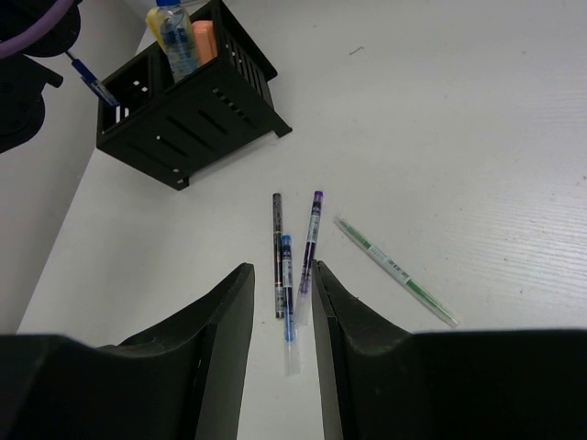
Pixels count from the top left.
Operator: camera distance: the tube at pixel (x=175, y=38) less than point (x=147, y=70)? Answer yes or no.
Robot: yes
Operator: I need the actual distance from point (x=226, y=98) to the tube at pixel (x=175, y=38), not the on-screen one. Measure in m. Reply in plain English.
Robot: Straight line: 0.076 m.
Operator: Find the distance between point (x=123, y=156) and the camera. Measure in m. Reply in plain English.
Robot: About 0.421 m from the camera.
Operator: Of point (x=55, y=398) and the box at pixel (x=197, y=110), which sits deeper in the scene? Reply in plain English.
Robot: That's the box at pixel (x=197, y=110).
